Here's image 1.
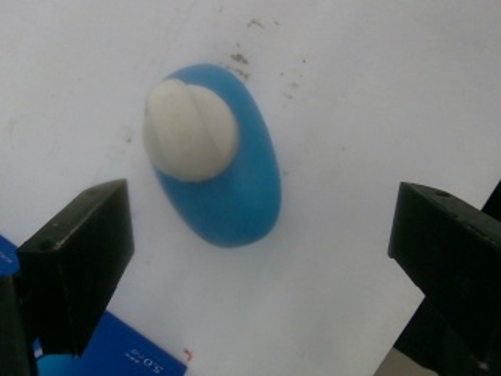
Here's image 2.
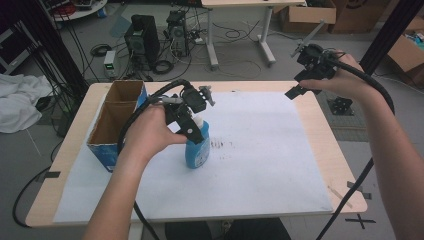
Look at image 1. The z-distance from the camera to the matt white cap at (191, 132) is 4.3 in.
